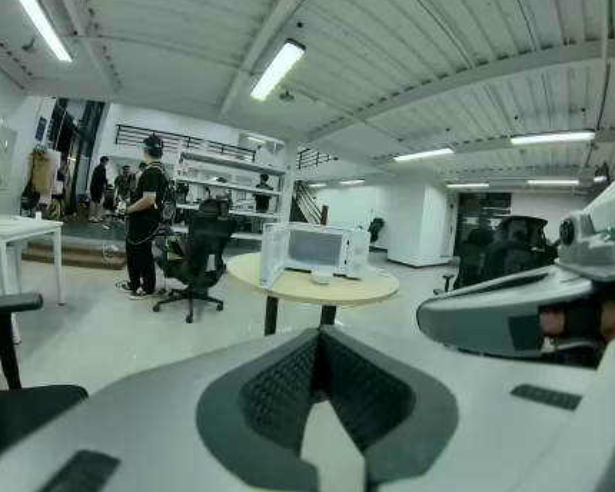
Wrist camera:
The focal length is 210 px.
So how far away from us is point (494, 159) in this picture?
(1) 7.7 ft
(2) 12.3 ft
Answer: (2)
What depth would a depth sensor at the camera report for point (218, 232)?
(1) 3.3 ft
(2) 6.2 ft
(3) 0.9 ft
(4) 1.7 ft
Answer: (2)
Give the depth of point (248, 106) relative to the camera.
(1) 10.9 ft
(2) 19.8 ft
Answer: (1)
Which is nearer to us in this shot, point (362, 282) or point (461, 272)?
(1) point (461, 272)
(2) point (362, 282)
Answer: (2)
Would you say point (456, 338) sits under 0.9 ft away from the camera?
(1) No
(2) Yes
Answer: (2)
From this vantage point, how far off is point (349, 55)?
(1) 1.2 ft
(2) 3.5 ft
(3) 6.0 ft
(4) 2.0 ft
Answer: (3)
